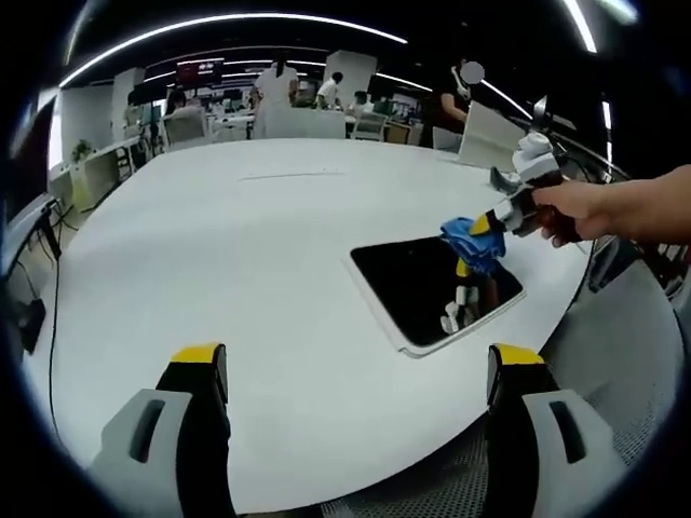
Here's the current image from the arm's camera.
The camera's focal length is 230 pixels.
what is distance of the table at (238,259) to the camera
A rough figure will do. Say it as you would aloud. twenty-eight centimetres
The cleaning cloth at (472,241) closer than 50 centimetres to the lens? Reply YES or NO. YES
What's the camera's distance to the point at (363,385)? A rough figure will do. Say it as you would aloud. eighteen centimetres
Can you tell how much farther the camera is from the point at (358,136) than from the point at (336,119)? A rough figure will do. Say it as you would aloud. one hundred eighty-four centimetres
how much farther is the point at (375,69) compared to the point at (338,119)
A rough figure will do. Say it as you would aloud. two hundred ten centimetres
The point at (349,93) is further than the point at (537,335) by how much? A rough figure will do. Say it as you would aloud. three hundred eighteen centimetres
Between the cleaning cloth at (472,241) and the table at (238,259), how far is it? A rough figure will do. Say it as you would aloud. thirty-five centimetres
